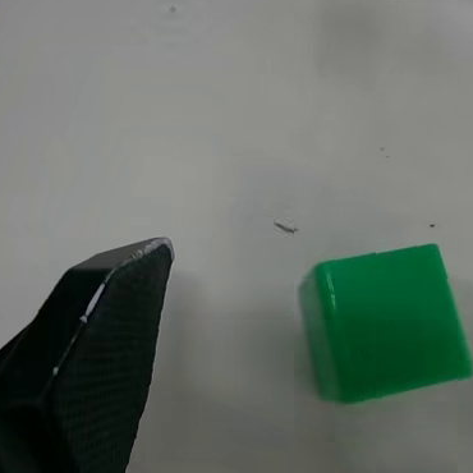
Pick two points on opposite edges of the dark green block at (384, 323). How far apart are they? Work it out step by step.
True span ≈ 2.6 cm
Opposite edges: (370, 255), (399, 391)
Span in the image = sqrt((399 - 370)^2 + (391 - 255)^2) = 139 px
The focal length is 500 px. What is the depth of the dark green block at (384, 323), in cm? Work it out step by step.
Distance from the camera = focal length * true span / span in the image = 500 * 2.6 / 139 = 9.4 cm
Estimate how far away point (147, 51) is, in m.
0.142
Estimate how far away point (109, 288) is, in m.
0.071
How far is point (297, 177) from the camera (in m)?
0.134
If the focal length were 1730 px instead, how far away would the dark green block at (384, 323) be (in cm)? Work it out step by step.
Distance from the camera = focal length * true span / span in the image = 1730 * 2.6 / 139 = 32.4 cm
